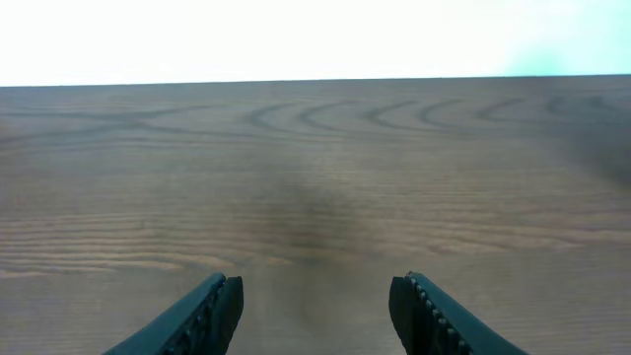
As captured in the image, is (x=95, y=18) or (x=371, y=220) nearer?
(x=371, y=220)

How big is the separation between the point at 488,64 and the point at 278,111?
40.2 centimetres

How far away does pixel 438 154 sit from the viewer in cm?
49.7

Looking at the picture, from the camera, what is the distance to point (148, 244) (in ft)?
1.31

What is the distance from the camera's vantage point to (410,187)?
0.46 metres

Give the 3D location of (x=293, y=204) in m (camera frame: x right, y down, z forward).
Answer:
(-0.034, 0.036, 0.439)

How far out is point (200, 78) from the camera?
58.3 centimetres

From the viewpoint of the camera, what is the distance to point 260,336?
34.1 cm

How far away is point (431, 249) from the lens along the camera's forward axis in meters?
0.40

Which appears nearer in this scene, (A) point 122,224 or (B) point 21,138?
(A) point 122,224

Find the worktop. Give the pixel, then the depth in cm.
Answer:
(315, 157), 48.8 cm

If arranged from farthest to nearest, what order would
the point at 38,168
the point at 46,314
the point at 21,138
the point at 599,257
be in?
the point at 21,138
the point at 38,168
the point at 599,257
the point at 46,314

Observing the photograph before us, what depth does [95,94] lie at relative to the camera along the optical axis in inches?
22.23

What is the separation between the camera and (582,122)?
54.7 centimetres

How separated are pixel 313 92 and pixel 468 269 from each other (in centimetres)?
37.9

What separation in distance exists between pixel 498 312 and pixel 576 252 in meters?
0.14

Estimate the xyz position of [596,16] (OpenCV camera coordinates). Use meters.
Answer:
(0.468, -0.271, 0.533)

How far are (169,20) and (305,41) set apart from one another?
217 millimetres
